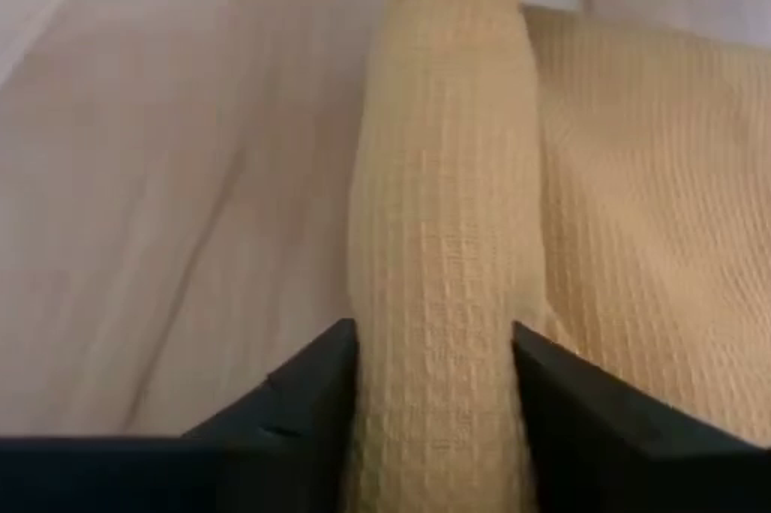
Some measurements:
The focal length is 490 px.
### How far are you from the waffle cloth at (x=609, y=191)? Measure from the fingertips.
The fingertips are 8.7cm from the waffle cloth.

